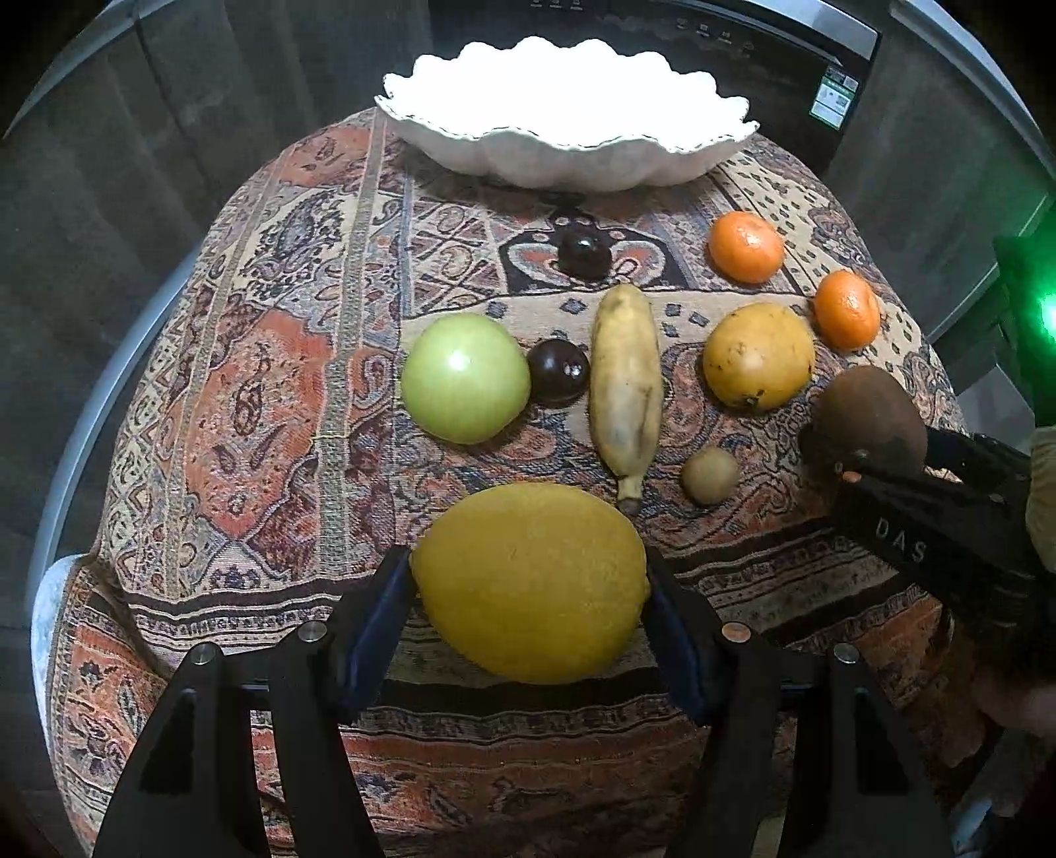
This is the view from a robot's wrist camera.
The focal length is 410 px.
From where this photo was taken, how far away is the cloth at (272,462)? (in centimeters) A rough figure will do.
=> 16 centimeters.
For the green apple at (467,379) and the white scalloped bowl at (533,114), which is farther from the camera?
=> The white scalloped bowl.
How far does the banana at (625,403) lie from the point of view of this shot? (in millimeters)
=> 148 millimeters.
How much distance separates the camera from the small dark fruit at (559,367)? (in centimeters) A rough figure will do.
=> 16 centimeters.
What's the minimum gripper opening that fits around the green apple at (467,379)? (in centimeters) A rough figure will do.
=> 5 centimeters.
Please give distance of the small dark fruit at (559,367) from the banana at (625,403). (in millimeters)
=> 29 millimeters.
